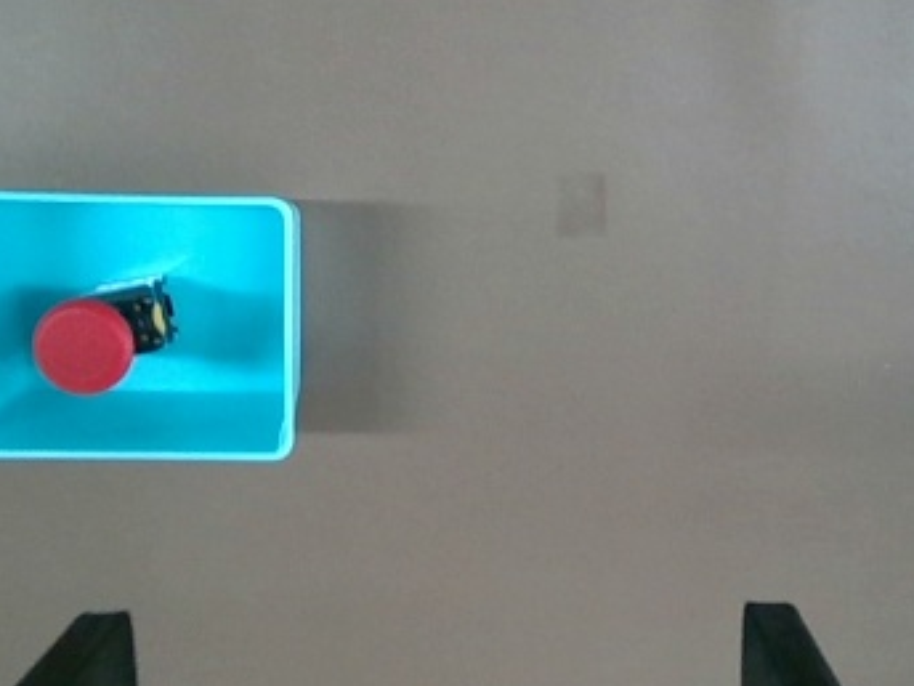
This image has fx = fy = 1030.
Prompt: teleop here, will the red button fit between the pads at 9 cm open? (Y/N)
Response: Y

